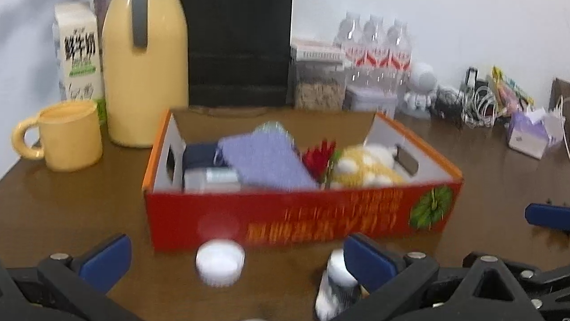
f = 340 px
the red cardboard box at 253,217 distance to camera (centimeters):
28.6
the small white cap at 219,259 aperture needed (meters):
0.040
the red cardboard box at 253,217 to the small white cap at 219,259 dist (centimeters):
4.8
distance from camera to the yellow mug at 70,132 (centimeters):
41.6
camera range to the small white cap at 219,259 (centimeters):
27.4
